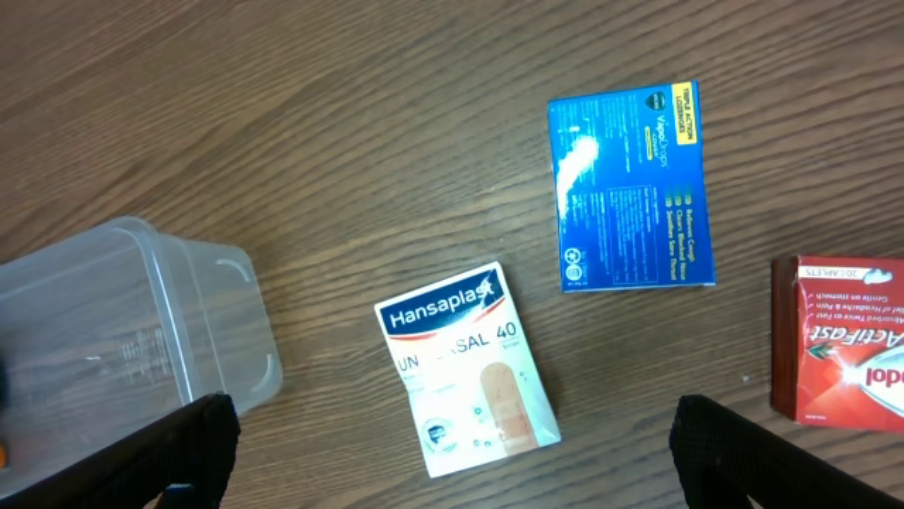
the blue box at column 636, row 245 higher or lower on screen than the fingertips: higher
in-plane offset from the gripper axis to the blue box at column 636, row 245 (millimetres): 104 to the right; 31 down
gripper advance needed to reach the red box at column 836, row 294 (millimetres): 130
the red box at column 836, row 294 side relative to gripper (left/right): right
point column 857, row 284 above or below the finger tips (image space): above
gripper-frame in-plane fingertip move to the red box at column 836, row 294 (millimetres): 197 to the right; 44 down
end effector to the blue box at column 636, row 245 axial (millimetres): 162
